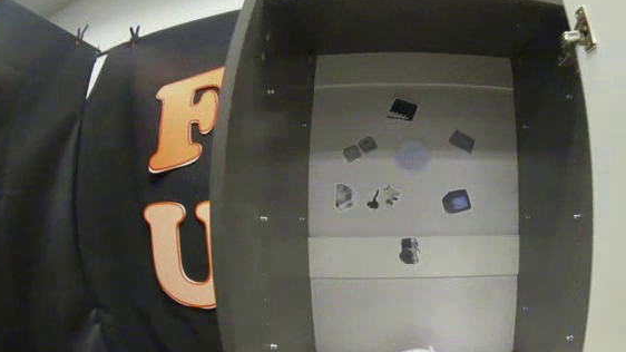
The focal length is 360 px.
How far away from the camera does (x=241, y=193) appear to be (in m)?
0.343

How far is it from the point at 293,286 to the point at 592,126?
16.85 inches

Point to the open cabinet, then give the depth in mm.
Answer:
[280,194], 460 mm

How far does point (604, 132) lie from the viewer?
0.249 m

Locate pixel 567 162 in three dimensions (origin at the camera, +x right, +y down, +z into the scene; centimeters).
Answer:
(27.8, -3.0, 33.8)

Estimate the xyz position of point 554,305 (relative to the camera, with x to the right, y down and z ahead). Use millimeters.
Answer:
(288, 177, 345)

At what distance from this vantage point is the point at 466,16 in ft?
1.292

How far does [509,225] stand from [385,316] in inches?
10.69

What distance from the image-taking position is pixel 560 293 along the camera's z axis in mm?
330

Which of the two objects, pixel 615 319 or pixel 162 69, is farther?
pixel 162 69

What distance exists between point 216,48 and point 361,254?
0.762m

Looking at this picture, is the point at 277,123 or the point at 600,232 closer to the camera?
the point at 600,232

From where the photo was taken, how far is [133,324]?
32.98 inches

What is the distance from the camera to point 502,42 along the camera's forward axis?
0.477m

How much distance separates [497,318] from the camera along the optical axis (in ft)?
1.640

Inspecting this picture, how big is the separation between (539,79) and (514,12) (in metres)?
0.132

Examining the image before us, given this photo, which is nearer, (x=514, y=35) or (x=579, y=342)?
(x=579, y=342)

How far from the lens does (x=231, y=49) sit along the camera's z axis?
0.332 metres
